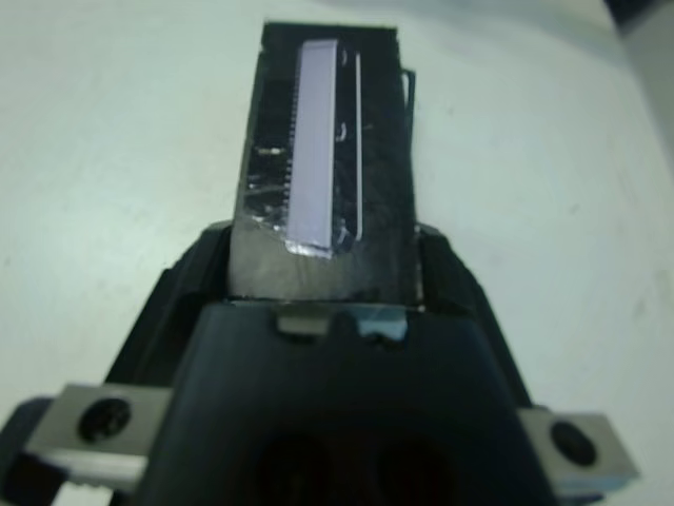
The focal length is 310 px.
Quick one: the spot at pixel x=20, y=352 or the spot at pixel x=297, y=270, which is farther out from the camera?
the spot at pixel x=20, y=352
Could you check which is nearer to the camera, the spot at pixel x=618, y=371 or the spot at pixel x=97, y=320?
the spot at pixel x=97, y=320
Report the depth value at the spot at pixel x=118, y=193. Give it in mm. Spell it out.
one hundred fifty-three millimetres
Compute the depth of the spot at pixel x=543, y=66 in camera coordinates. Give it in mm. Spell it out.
three hundred thirteen millimetres
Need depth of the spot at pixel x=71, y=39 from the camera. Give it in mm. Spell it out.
one hundred seventy-seven millimetres
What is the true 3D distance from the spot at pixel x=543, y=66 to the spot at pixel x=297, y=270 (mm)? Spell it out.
three hundred eighty millimetres
